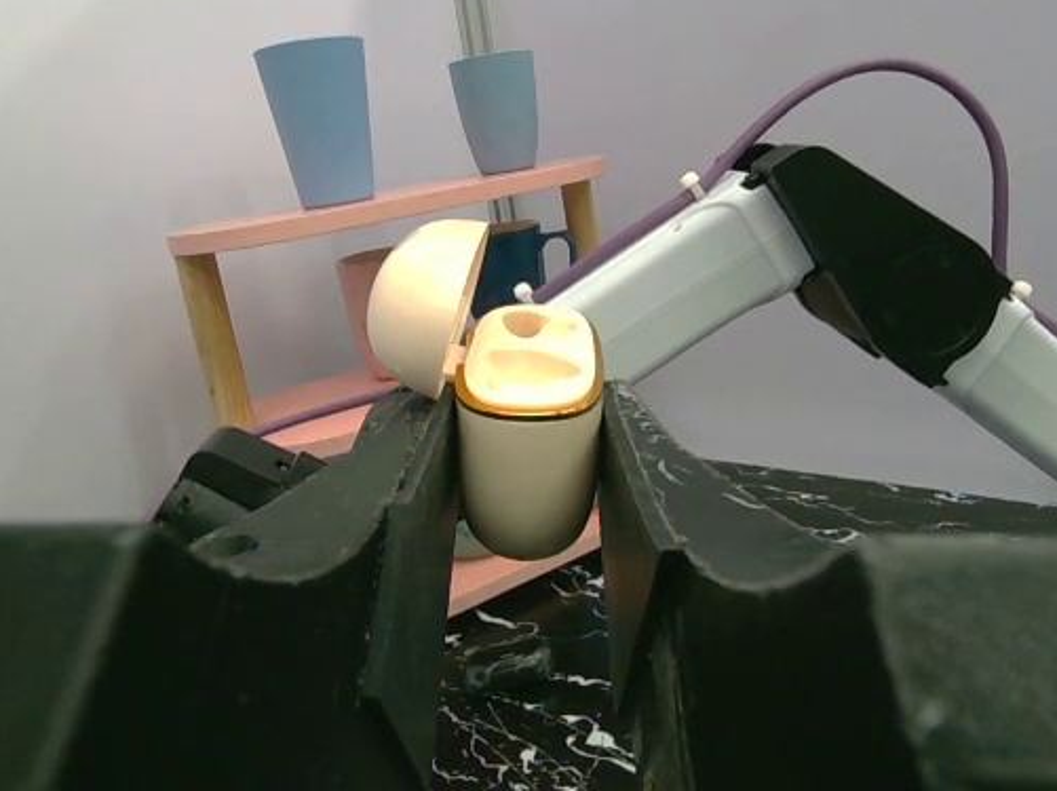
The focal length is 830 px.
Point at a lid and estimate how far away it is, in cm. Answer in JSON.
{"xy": [429, 275], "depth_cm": 12.6}
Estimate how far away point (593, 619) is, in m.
0.67
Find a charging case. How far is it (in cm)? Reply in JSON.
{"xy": [526, 374], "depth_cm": 12.2}
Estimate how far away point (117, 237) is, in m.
0.73
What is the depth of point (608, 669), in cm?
60.9
